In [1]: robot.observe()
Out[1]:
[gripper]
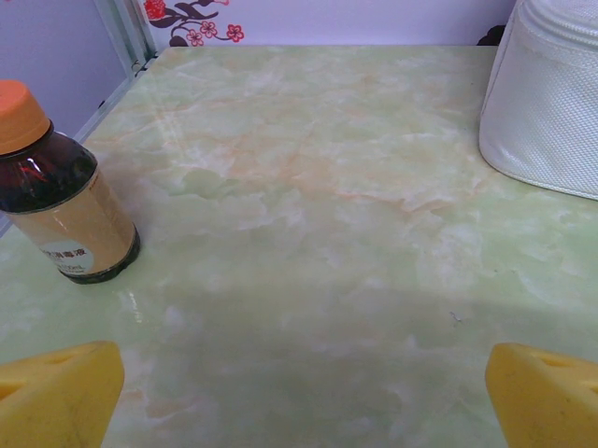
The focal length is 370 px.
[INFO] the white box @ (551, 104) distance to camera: 0.190 m.
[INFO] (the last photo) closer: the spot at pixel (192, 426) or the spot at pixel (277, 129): The spot at pixel (192, 426).
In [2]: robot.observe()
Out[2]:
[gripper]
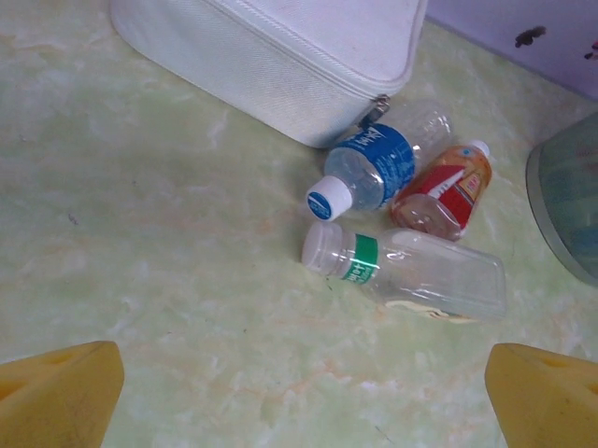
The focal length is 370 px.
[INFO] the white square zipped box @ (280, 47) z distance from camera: 0.245 m.
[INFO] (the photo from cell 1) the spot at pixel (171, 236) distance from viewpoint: 0.218 m.
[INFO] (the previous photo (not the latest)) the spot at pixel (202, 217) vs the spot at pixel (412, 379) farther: The spot at pixel (202, 217).
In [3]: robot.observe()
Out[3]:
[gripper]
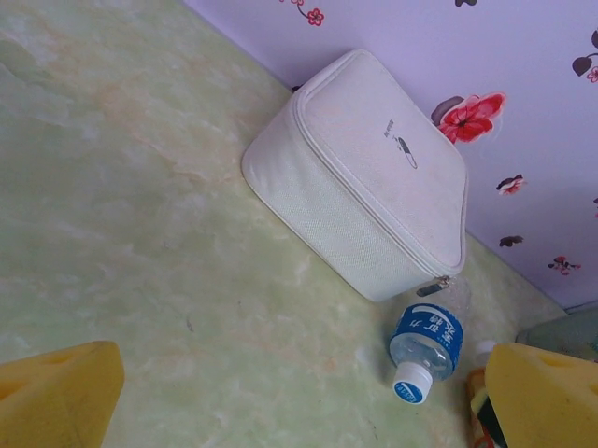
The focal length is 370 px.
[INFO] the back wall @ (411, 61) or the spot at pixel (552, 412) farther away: The back wall @ (411, 61).
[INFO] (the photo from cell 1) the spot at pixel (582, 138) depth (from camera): 0.192 m.
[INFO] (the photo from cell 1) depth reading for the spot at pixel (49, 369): 0.072 m.
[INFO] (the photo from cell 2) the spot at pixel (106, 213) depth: 0.244 m.
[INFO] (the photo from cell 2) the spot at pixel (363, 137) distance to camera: 0.289 m.
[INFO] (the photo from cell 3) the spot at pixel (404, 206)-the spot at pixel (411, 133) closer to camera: The spot at pixel (404, 206).
